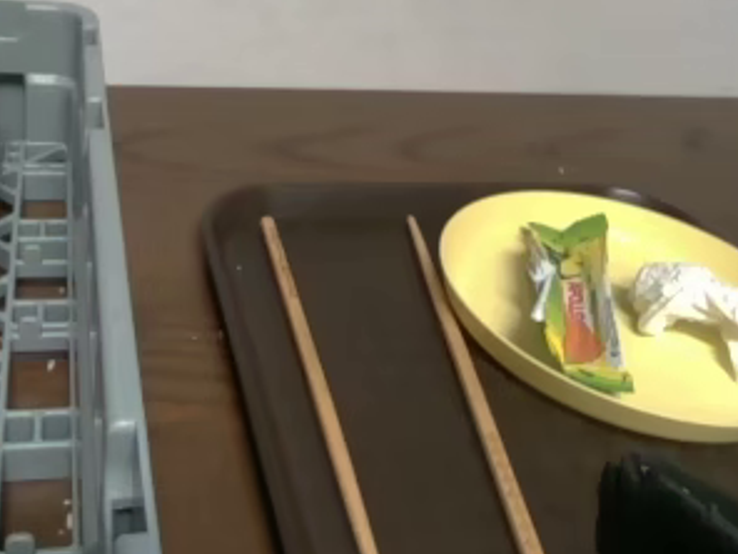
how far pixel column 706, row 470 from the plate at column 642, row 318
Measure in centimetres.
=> Looks like 8.7 cm.
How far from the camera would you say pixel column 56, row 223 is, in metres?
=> Depth: 0.389 m.
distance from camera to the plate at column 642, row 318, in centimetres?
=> The plate at column 642, row 318 sits about 43.0 cm away.
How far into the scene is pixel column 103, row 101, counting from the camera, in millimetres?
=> Its depth is about 325 mm.
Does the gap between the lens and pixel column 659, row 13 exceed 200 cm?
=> No
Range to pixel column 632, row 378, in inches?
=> About 15.1 in.
